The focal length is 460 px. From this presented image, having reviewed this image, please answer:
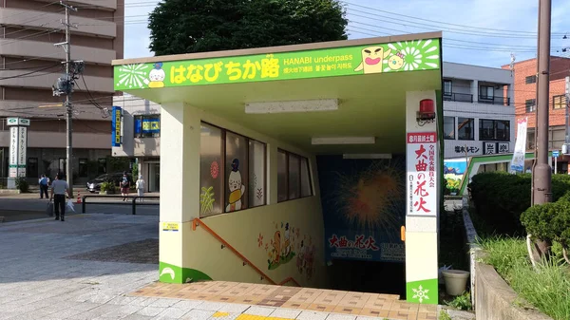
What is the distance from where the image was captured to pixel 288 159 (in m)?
12.3

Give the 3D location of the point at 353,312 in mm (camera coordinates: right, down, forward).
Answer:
(816, 1813, 5430)

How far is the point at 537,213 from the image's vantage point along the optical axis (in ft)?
15.9

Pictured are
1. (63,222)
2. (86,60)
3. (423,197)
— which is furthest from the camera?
(86,60)

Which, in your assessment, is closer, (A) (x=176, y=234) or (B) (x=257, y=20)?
(A) (x=176, y=234)

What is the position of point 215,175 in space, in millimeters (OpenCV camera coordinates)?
(-1230, 268, 8070)

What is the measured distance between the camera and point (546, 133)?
18.6 feet

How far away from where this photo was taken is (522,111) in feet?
142

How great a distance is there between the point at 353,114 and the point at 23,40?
42.9 meters

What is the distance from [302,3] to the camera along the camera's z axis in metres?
10.9

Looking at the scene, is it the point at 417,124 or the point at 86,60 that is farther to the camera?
the point at 86,60

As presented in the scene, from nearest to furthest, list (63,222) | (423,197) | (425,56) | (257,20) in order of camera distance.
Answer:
(425,56), (423,197), (257,20), (63,222)

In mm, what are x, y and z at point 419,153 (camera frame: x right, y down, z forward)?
(1825, -90, 6219)

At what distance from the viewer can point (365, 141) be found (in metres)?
10.7

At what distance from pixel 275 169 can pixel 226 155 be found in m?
2.49

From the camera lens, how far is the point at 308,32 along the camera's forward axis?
1101 centimetres

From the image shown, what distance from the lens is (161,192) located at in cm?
698

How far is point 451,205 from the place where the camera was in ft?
66.2

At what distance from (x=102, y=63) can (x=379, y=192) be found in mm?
36531

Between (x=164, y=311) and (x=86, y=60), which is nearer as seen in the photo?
(x=164, y=311)

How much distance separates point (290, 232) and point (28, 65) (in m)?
39.6

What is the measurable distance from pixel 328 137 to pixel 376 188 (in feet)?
15.6

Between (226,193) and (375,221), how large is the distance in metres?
7.94
